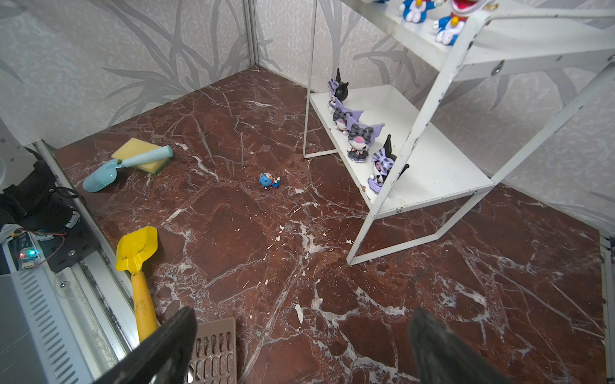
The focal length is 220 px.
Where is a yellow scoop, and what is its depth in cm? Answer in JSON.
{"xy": [137, 245], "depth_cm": 38.8}
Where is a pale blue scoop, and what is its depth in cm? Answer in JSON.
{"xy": [103, 176], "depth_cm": 48.3}
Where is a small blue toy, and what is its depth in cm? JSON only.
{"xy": [267, 181], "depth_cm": 49.4}
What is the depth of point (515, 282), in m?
0.401
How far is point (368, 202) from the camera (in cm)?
29.5
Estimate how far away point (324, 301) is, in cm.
36.9
